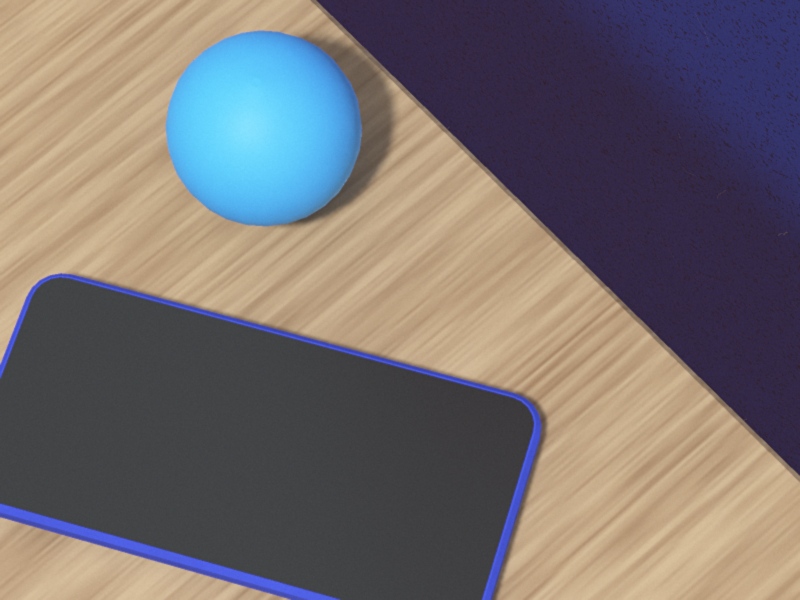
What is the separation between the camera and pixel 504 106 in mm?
1586

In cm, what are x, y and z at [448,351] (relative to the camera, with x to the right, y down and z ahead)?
(1.4, 1.5, 82.4)

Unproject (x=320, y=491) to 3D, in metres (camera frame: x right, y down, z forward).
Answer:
(-0.022, 0.054, 0.800)

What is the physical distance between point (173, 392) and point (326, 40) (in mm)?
126

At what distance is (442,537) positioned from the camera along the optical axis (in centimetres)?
79.3

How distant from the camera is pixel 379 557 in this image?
2.596 ft

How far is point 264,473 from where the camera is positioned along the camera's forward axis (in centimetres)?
80.2

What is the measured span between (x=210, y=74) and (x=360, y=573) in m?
0.147

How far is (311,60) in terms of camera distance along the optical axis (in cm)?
80.7

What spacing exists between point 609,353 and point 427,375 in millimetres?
54

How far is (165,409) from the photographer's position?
31.93 inches

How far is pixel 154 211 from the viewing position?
0.845m

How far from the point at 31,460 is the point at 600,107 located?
70.8cm

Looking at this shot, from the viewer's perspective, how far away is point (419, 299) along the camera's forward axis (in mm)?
831

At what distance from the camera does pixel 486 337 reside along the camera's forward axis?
826mm

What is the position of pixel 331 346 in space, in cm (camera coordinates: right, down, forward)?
(-2.0, 1.3, 81.8)

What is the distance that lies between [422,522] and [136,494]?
0.081 meters

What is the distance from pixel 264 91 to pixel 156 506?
0.121 m
